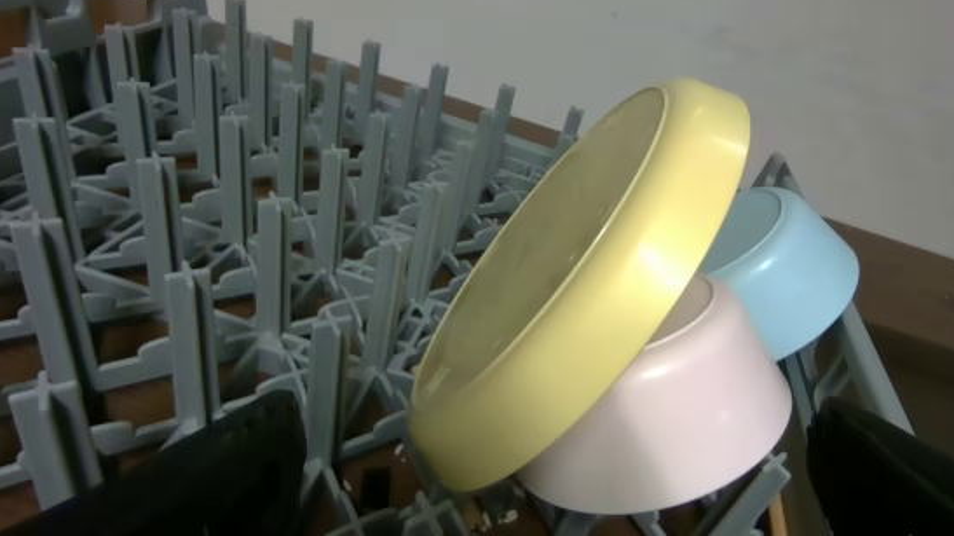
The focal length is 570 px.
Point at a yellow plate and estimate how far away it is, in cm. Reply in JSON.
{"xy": [586, 266], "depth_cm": 14.8}
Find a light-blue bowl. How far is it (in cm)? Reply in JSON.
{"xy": [782, 257], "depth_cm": 27.0}
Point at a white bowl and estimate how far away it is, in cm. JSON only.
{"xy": [684, 425], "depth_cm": 18.7}
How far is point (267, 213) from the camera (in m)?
0.23
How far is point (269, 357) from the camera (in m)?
0.27
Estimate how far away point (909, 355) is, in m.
0.44
